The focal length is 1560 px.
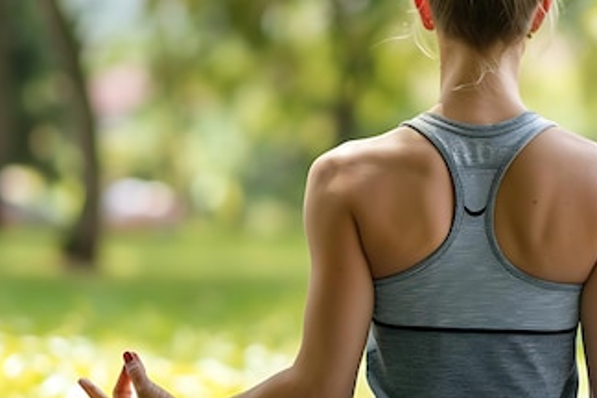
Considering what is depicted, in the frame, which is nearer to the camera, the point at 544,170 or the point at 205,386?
the point at 544,170

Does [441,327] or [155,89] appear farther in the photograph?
[155,89]

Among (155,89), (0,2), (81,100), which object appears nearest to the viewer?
(81,100)

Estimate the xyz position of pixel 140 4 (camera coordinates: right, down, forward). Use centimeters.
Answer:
(-331, -409, 3324)

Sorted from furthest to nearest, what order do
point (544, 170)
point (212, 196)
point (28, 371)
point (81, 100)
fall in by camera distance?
1. point (212, 196)
2. point (81, 100)
3. point (28, 371)
4. point (544, 170)

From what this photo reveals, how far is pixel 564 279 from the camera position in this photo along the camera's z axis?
2711 mm

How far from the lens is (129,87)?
198ft

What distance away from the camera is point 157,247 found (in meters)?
27.6

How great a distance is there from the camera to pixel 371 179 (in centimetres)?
272

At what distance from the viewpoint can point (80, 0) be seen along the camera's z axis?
39.9 metres

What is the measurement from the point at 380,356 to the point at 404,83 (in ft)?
92.3

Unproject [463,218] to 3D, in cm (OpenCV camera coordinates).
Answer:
(28, 3, 267)

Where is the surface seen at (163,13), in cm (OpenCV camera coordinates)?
(-285, -390, 3331)

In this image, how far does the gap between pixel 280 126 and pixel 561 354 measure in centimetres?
3137

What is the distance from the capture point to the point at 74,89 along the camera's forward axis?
17.8m

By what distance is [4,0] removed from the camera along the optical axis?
3070cm

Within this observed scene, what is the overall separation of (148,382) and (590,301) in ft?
2.74

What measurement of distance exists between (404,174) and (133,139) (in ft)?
142

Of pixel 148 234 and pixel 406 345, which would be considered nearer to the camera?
pixel 406 345

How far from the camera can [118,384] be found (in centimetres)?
297

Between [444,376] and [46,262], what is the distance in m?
17.2

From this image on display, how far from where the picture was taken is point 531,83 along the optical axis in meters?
36.7

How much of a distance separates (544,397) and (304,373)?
0.43 m
